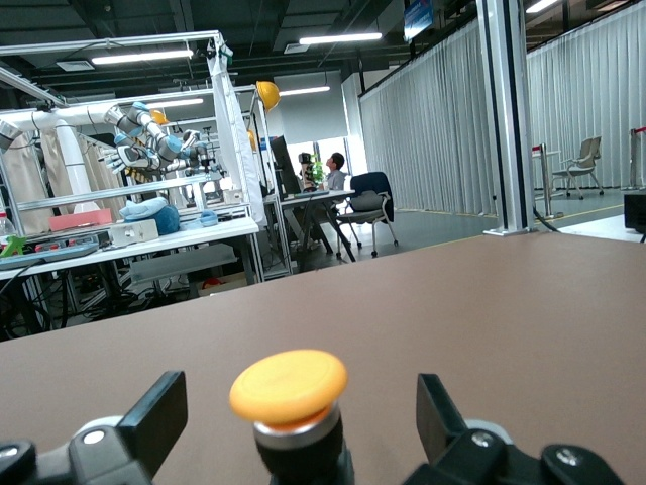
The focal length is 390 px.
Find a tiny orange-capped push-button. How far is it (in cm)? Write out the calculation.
Position in the image: (290, 388)
Edges: (229, 400), (347, 376)
Apparent size = √((347 - 229)² + (400 - 376)²) = 120 px
Actual size ≈ 3.6 cm
Depth = focal length × actual size / apparent size = 390 × 3.6 / 120 = 11.7 cm
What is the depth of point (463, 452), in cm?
9.9
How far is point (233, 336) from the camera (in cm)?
38.0
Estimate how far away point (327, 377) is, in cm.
11.6
